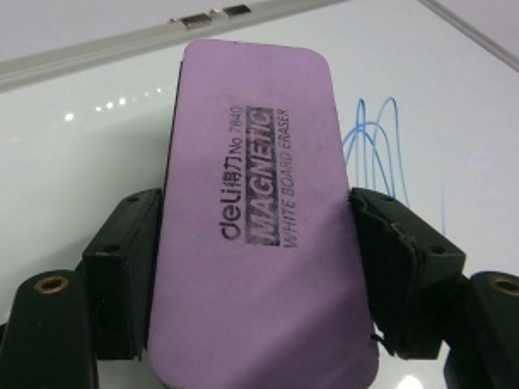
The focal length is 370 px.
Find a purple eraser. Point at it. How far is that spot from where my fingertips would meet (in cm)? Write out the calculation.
Where the fingertips would meet: pixel (251, 229), depth ≈ 11.4 cm
Purple eraser: pixel (262, 326), depth ≈ 7.8 cm
Forward = object depth − fingertip depth = 7.8 − 11.4 = -3.6 cm
Right of the fingertips ≈ -0.1 cm
Down from the fingertips ≈ 1.8 cm
Total distance = √(forward² + right² + down²) = √((-3.6)² + (-0.1)² + 1.8²) = 4.0 cm
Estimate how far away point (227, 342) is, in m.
0.076
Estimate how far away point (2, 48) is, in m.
0.189
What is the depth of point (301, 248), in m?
0.087
